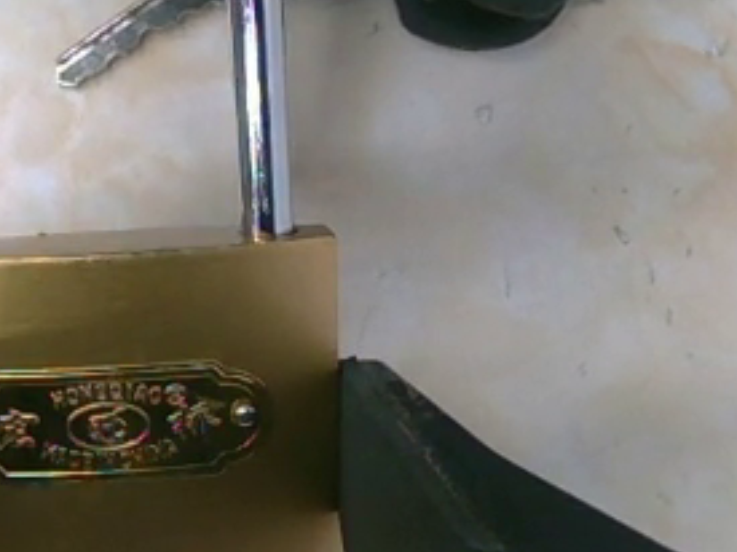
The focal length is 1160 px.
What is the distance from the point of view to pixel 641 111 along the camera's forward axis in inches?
7.74

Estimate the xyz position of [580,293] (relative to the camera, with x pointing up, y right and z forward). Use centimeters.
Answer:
(-0.2, 3.2, 19.0)

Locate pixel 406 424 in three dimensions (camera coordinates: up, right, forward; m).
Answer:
(-0.015, 0.003, 0.120)

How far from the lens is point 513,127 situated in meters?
0.194

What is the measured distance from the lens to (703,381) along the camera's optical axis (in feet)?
0.624

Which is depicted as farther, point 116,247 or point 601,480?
point 601,480

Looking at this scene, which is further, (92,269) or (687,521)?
(687,521)

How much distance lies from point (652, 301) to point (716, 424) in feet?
0.068

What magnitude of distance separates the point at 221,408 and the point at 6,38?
0.280 ft

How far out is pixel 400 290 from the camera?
187 mm

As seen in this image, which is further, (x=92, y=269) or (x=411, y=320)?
(x=411, y=320)

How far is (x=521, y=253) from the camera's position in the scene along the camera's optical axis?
0.624ft

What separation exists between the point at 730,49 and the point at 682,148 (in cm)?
1.9

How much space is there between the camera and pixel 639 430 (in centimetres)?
18.8

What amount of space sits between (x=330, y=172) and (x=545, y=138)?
1.38 inches

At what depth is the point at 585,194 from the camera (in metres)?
0.193

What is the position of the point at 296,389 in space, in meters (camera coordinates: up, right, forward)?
(-0.013, -0.009, 0.139)

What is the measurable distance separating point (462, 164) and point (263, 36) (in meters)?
0.058

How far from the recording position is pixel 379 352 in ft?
0.606

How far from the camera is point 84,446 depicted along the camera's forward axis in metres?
0.133

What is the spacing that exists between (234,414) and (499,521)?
0.049 meters
